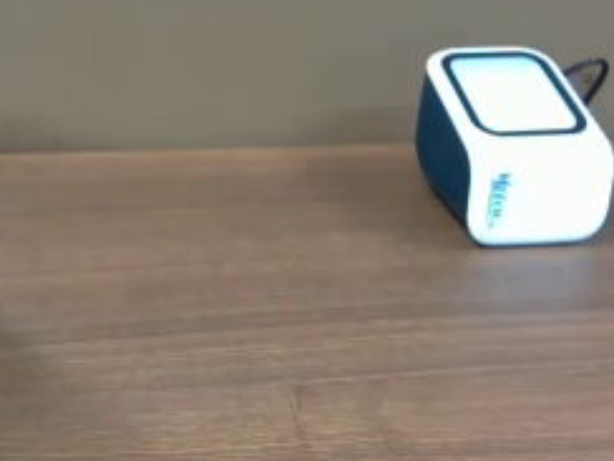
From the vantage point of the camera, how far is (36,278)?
45.0cm

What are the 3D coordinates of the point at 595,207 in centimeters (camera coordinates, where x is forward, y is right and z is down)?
(52.7, 16.7, -1.3)

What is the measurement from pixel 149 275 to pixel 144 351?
0.071m

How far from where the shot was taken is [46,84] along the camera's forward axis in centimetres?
58.1

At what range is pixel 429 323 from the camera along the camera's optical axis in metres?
0.451

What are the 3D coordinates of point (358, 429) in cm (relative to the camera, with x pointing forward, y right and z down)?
(37.3, 2.1, 8.8)

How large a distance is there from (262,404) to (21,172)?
0.293 m

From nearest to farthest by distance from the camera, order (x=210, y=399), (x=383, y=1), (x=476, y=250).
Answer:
1. (x=210, y=399)
2. (x=476, y=250)
3. (x=383, y=1)

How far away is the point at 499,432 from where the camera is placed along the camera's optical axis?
381 mm

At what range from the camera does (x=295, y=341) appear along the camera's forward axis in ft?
1.394

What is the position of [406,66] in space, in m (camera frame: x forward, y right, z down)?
(0.636, 0.070, -0.122)

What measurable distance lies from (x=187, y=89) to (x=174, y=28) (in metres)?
0.047

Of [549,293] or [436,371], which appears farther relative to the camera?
[549,293]

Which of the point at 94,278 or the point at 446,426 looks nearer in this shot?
the point at 446,426

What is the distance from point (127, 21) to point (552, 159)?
295mm

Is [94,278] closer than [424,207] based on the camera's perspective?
Yes

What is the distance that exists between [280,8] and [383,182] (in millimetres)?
144

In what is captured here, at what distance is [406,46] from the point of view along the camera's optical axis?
0.628m

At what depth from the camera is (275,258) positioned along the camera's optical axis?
494mm

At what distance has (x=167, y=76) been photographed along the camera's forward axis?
1.966 ft

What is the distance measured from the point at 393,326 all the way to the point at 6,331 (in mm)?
203

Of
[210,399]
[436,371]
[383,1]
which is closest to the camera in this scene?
[210,399]

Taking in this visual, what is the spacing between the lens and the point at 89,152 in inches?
23.76
